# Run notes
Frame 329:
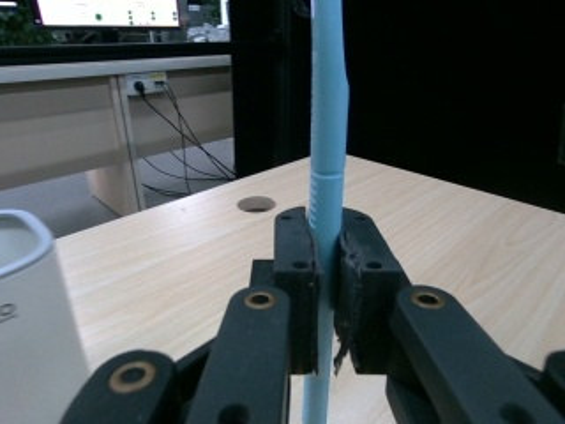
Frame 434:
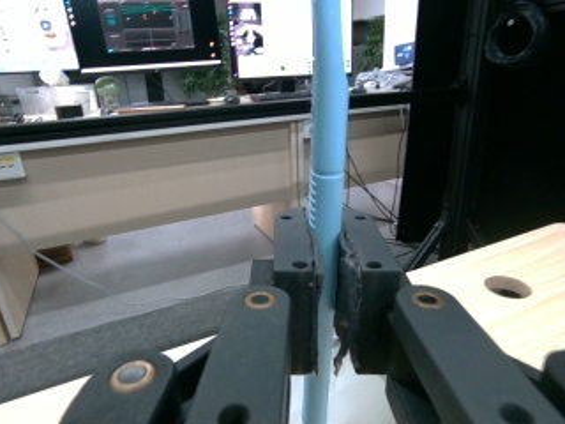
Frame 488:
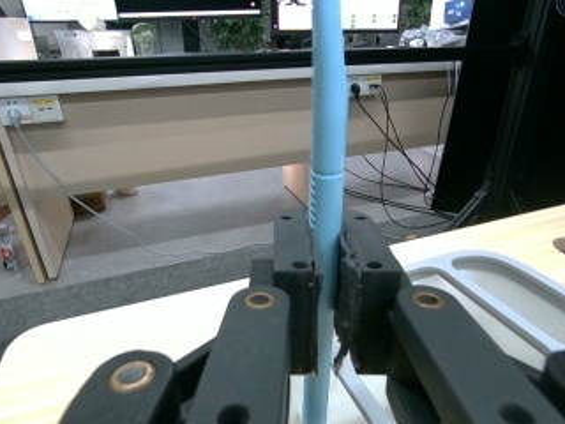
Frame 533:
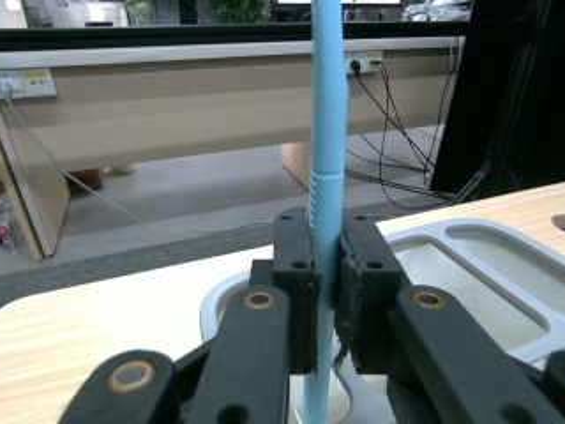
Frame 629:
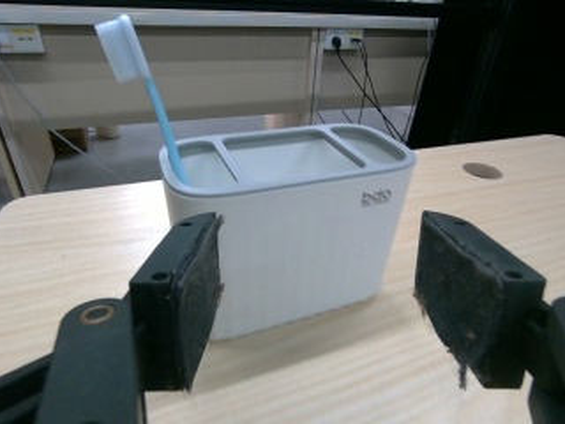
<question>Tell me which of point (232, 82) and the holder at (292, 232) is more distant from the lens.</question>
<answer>point (232, 82)</answer>
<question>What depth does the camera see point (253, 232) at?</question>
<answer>approximately 19.8 centimetres</answer>
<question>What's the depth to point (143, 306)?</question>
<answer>approximately 7.0 centimetres</answer>
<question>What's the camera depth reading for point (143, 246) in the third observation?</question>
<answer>approximately 168.9 centimetres</answer>
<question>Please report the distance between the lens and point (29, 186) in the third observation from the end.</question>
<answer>approximately 128.3 centimetres</answer>
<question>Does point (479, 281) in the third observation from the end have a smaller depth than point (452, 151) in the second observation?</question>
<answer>yes</answer>
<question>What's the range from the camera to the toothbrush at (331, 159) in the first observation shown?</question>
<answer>approximately 7.2 centimetres</answer>
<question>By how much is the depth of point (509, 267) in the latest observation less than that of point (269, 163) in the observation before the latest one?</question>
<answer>222.4 centimetres</answer>
